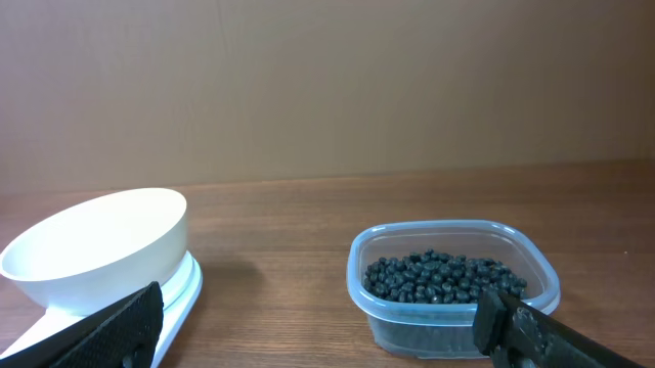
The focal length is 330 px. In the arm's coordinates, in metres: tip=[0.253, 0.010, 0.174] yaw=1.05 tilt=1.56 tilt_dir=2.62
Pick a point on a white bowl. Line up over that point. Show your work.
White bowl: at (105, 246)
Spot straight below the gripper: below the picture
Error right in the picture ≈ -0.282 m
Error up in the picture ≈ 0.255 m
Picture right, in the arm's axes = (cos(yaw), sin(yaw)) = (cos(1.05), sin(1.05)) = (0.498, 0.867)
Picture up, in the arm's axes = (-sin(yaw), cos(yaw)) = (-0.867, 0.498)
Move = error right * picture right + error up * picture up = -0.282 * (0.498, 0.867) + 0.255 * (-0.867, 0.498) = (-0.362, -0.118) m
Goal = tip + move = (0.253, 0.010) + (-0.362, -0.118) = (-0.109, -0.108) m
Length of the move = sqrt((-0.362)^2 + (-0.118)^2) = 0.381 m
Lined up before moving (within 0.02 m)? 0.381 >= 0.02, so no
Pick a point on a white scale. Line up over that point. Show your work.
White scale: at (180, 289)
Spot straight below the gripper: below the picture
Error right in the picture ≈ -0.169 m
Error up in the picture ≈ 0.192 m
Picture right, in the arm's axes = (cos(yaw), sin(yaw)) = (cos(1.05), sin(1.05)) = (0.498, 0.867)
Picture up, in the arm's axes = (-sin(yaw), cos(yaw)) = (-0.867, 0.498)
Move = error right * picture right + error up * picture up = -0.169 * (0.498, 0.867) + 0.192 * (-0.867, 0.498) = (-0.251, -0.051) m
Goal = tip + move = (0.253, 0.010) + (-0.251, -0.051) = (0.002, -0.041) m
Length of the move = sqrt((-0.251)^2 + (-0.051)^2) = 0.256 m
Lined up before moving (within 0.02 m)? 0.256 >= 0.02, so no
